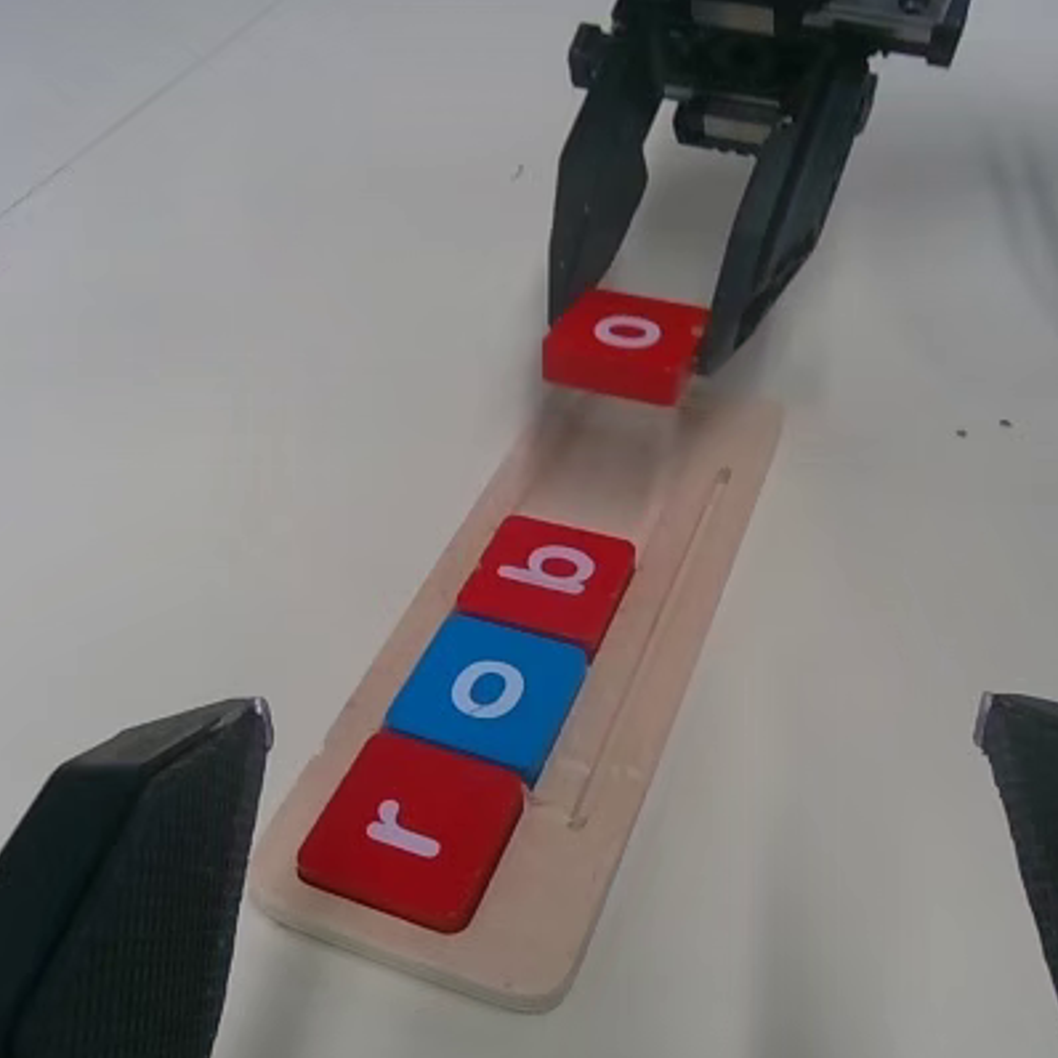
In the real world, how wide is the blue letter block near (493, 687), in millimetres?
about 32 mm
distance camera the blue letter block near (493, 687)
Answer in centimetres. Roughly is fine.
about 21 cm
